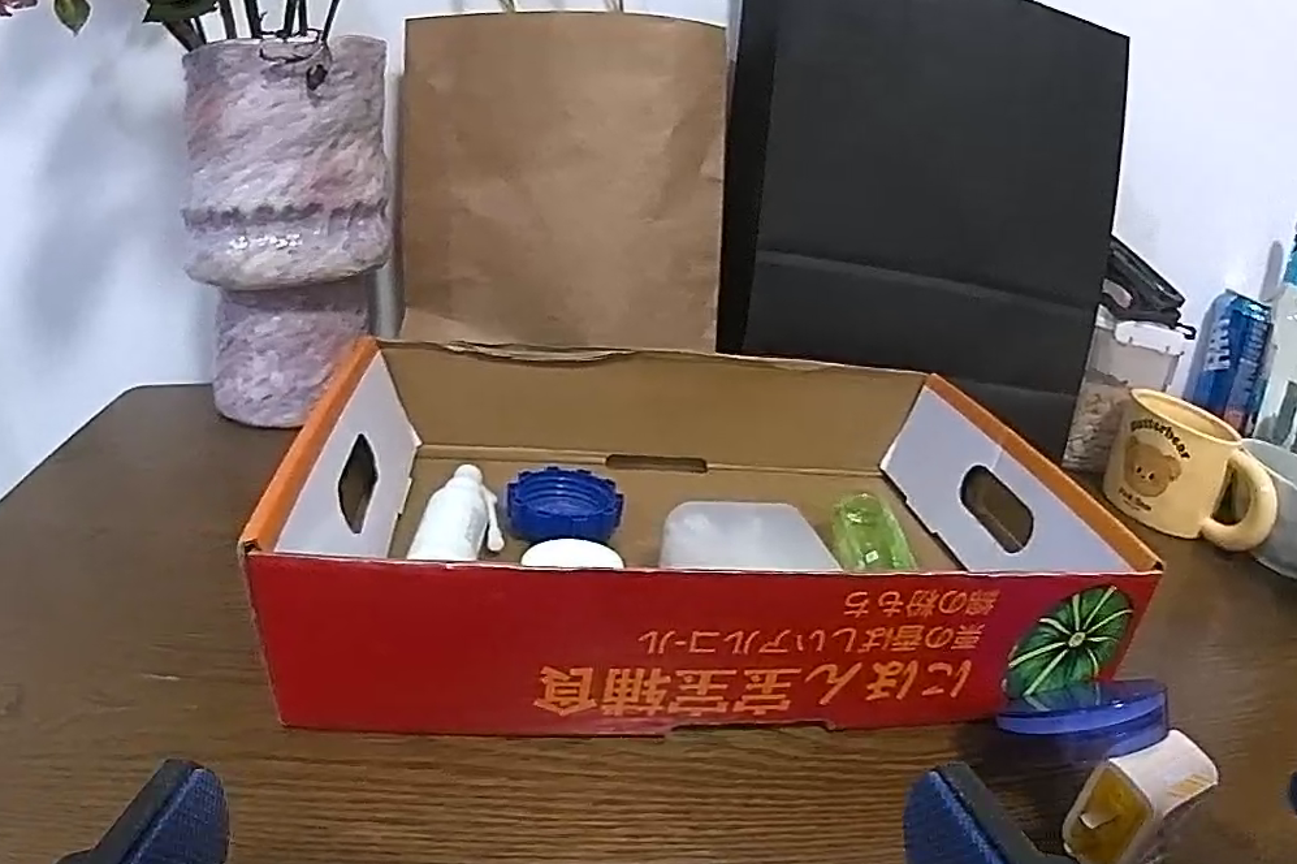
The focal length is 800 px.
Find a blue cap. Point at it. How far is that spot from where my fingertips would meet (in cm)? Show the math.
Where the fingertips would meet: pixel (561, 740), depth ~ 13.1 cm
Blue cap: pixel (550, 501), depth ~ 36.4 cm
Ahead = object depth - fingertip depth = 36.4 - 13.1 = 23.3 cm
Right of the fingertips ~ -0.5 cm
Down from the fingertips ~ -4.8 cm
Straight-line distance = sqrt(ahead**2 + right**2 + down**2) = sqrt(23.3**2 + (-0.5)**2 + (-4.8)**2) = 23.8 cm
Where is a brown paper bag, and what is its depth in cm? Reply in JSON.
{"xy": [557, 178], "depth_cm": 45.2}
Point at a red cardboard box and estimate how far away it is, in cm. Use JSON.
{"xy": [1034, 583], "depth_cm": 23.6}
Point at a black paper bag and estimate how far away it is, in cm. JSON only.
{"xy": [926, 132], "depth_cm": 39.6}
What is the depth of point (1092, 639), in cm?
25.4
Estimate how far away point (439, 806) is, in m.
0.231
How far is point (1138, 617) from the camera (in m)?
0.252
